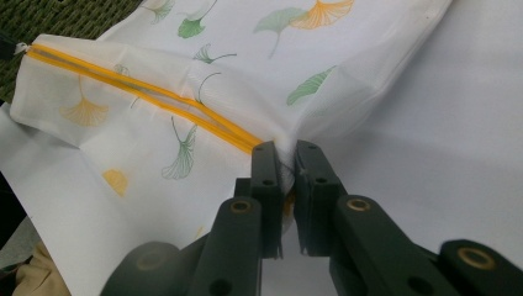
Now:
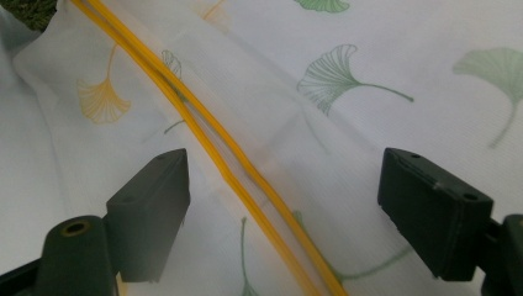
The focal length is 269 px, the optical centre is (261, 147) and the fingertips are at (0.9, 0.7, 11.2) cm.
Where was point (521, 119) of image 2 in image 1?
[281, 39]
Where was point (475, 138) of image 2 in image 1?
[263, 57]
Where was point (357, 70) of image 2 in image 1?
[211, 54]
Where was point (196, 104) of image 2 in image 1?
[143, 85]
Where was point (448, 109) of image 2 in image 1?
[251, 50]
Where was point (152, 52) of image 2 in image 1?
[108, 69]
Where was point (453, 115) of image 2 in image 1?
[253, 52]
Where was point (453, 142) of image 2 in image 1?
[254, 63]
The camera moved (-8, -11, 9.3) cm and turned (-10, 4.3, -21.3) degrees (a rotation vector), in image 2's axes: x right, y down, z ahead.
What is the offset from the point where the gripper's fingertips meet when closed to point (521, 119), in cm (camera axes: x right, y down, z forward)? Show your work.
In image 1: (281, 39)
Lens distortion: small
Corrected for the turn = (281, 39) rotated by (10, -4.3, 21.3) degrees = (312, -5)
Shift in x = 312 - 521 = -209 px
Pixels from centre = 312 - 261 = 51 px
Depth = (focal length * move right - pixels from centre * move ahead) / shift = (269 * (-8) - 51 * 9.3) / (-209) = (-2152 - 474.3) / (-209) = -2626.3 / (-209) = 12.6 cm
Right of the camera = (x - centre x) * depth / focal length = (521 - 261) * 12.6 / 269 = 12.2 cm
Down from the camera = (y - centre y) * depth / focal length = (119 - 147) * 12.6 / 269 = -1.3 cm
Offset = (right, down, depth) - fingertips = (12.2, -1.3, 12.6) - (0.9, 0.7, 11.2) = (11.3, -2.0, 1.4) cm
Between the fingers? no
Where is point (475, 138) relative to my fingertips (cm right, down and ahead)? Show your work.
In image 1: (263, 57)
Lens distortion: small
Corrected for the turn = (263, 57) rotated by (10, -4.3, 21.3) degrees = (287, 6)
Shift in x = 287 - 475 = -188 px
Pixels from centre = 287 - 261 = 26 px
Depth = (focal length * move right - pixels from centre * move ahead) / shift = (269 * (-8) - 26 * 9.3) / (-188) = (-2152 - 241.8) / (-188) = -2393.8 / (-188) = 12.7 cm
Right of the camera = (x - centre x) * depth / focal length = (475 - 261) * 12.7 / 269 = 10.1 cm
Down from the camera = (y - centre y) * depth / focal length = (138 - 147) * 12.7 / 269 = -0.4 cm
Offset = (right, down, depth) - fingertips = (10.1, -0.4, 12.7) - (0.9, 0.7, 11.2) = (9.2, -1.1, 1.5) cm
Between the fingers? no
